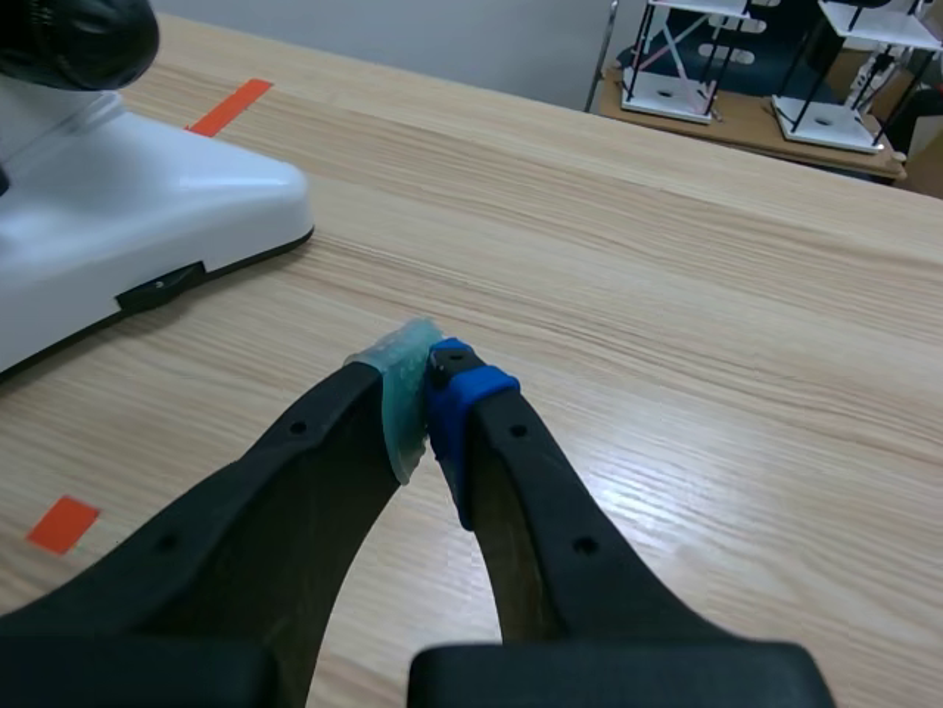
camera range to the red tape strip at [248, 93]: 17.0 in
